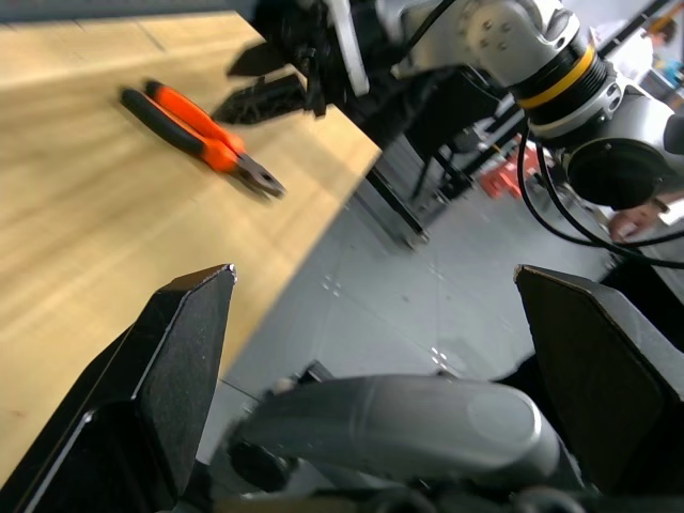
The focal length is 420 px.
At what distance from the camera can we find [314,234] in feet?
1.302

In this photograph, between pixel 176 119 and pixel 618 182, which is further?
pixel 176 119

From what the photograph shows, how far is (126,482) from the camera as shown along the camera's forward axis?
6.2cm

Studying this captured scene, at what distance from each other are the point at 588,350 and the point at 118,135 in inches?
13.52

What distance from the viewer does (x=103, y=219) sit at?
0.879ft

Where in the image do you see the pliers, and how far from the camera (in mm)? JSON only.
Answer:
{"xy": [198, 122], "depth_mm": 375}

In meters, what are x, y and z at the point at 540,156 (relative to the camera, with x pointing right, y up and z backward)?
(0.168, 0.085, -0.357)

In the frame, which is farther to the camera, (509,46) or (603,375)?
(509,46)

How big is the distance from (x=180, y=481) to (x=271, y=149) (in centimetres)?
40.2

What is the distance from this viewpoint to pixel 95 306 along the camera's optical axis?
23.2 centimetres

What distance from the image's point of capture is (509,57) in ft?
0.930

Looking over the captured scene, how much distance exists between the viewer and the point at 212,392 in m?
0.090

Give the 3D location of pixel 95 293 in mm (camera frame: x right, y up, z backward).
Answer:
(-139, -21, -237)

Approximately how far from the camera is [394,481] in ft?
1.406

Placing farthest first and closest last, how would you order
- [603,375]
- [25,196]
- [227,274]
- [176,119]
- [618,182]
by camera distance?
[176,119]
[618,182]
[25,196]
[227,274]
[603,375]

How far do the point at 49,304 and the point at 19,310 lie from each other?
0.013m

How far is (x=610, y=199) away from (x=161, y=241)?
0.328 metres

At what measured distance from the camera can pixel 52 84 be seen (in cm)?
31.1
